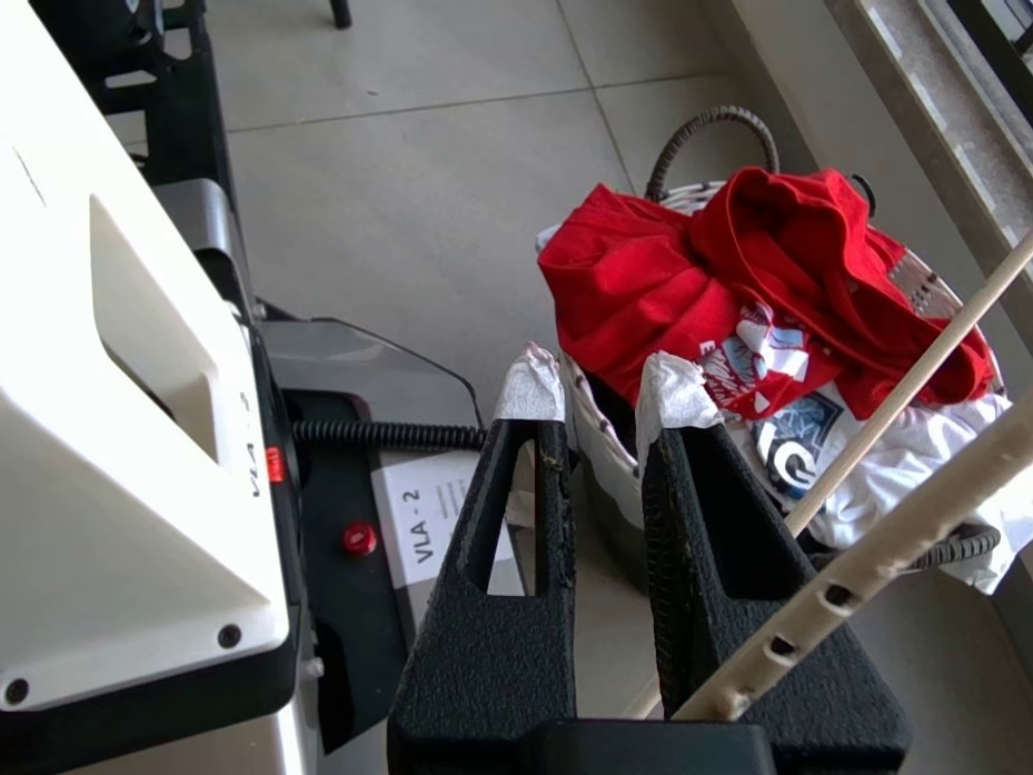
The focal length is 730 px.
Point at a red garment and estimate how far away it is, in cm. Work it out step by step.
Pixel: (657, 274)
Opposite edges: (550, 288), (903, 295)
Apparent size = sqrt((903 - 550)**2 + (295 - 288)**2) = 353 px
True size ~ 27.3 cm
Depth = focal length * true size / apparent size = 730 * 27.3 / 353 = 56.5 cm
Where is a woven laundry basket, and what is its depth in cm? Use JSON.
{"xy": [613, 474], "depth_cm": 58.4}
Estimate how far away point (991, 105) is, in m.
0.83
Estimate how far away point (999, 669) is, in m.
0.84
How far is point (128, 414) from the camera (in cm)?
24.6
